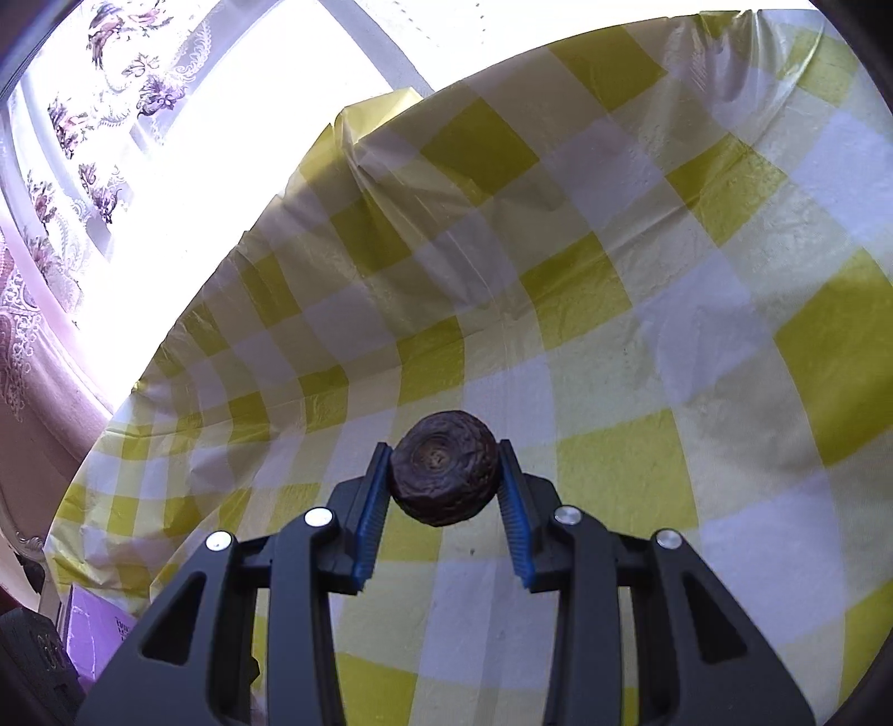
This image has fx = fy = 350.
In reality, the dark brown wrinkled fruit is thirty-three millimetres wide.
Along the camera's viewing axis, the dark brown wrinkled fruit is one hundred millimetres out.
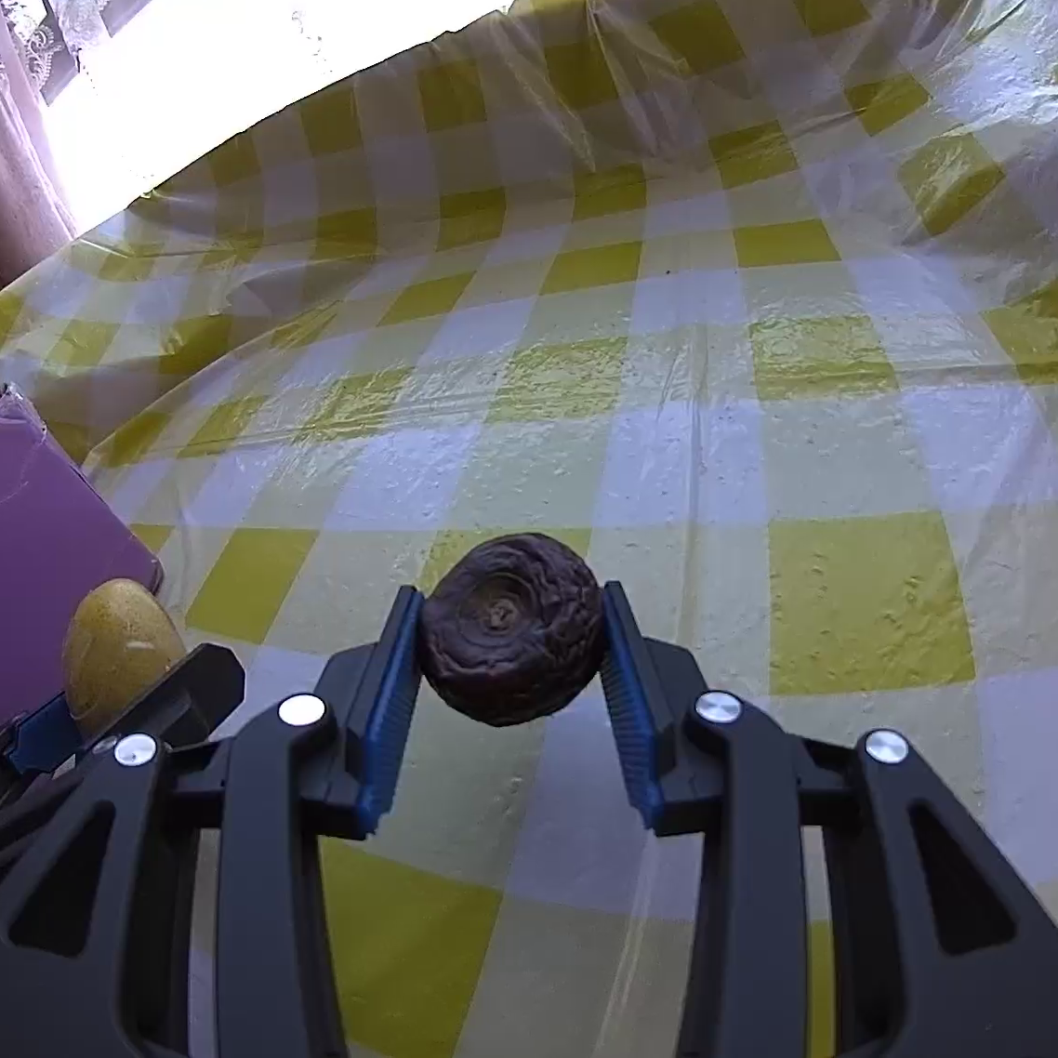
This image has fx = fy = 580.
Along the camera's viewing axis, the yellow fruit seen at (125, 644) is one hundred twenty-one millimetres out.
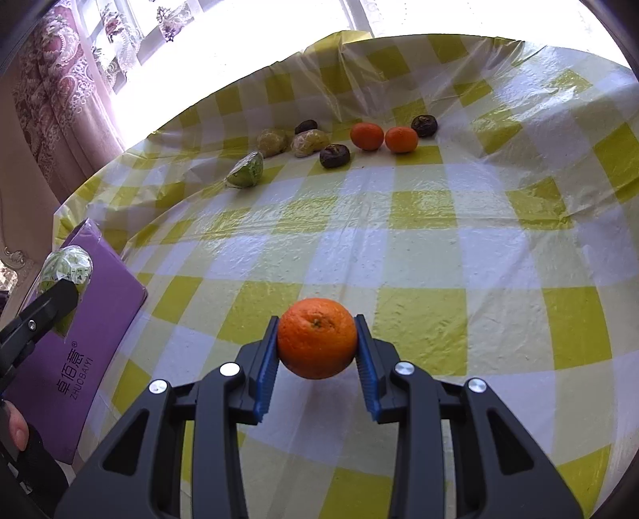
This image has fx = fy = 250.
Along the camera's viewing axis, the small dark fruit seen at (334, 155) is two hundred ninety millimetres out.
